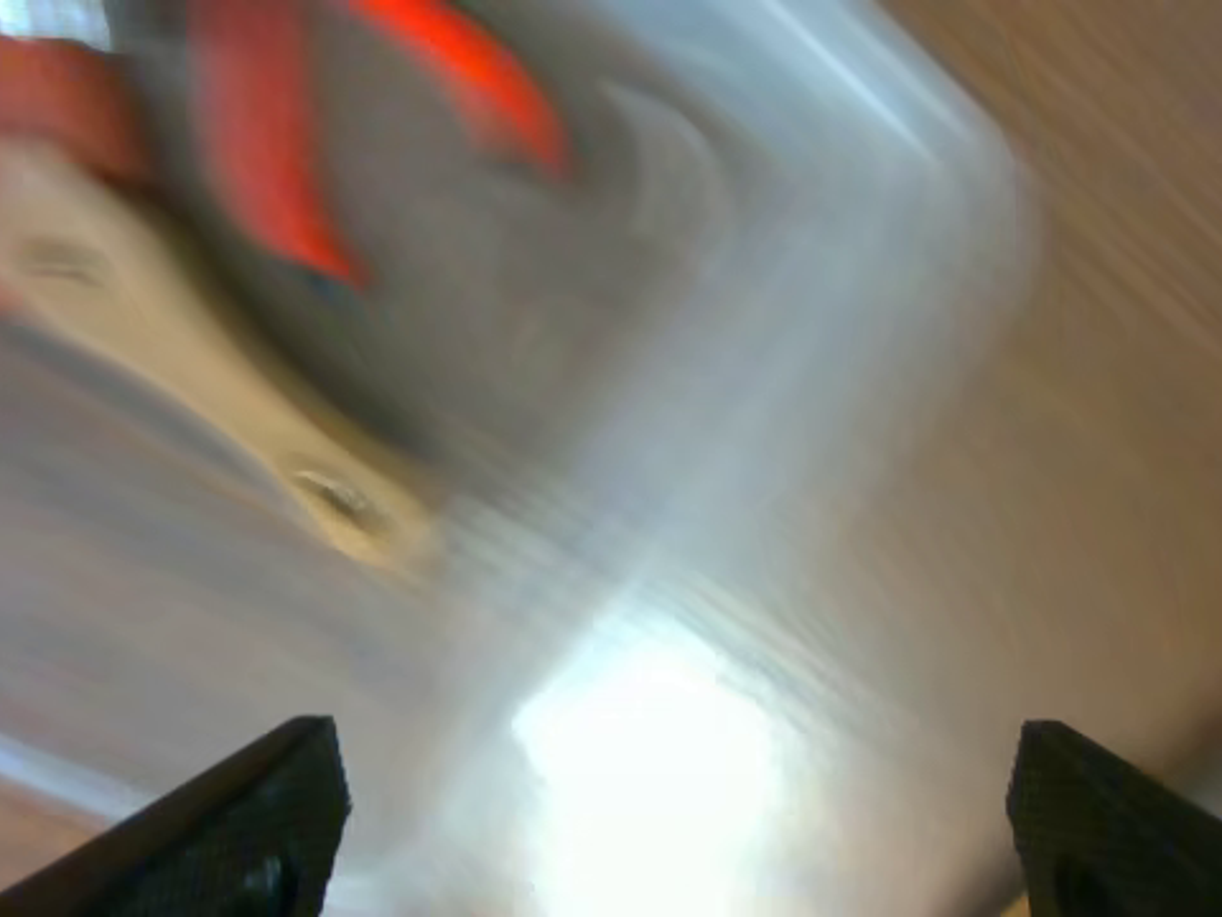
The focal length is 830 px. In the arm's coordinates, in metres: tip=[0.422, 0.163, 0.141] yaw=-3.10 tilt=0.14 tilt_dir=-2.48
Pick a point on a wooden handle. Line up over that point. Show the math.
Wooden handle: at (77, 255)
Where the gripper would land: (612, 397)
Error right in the picture ≈ -0.126 m
Error up in the picture ≈ 0.043 m
Picture right, in the arm's axes = (cos(yaw), sin(yaw)) = (cos(-3.10), sin(-3.10)) = (-0.999, -0.042)
Picture up, in the arm's axes = (-sin(yaw), cos(yaw)) = (0.042, -0.999)
Move = error right × picture right + error up × picture up = -0.126 × (-0.999, -0.042) + 0.043 × (0.042, -0.999) = (0.128, -0.038) m
Goal = tip + move = (0.422, 0.163) + (0.128, -0.038) = (0.550, 0.125) m
Length of the move = √(0.128² + (-0.038)²) = 0.134 m
Lined up to begin with (within 0.02 m)? 0.134 ≥ 0.02, so no
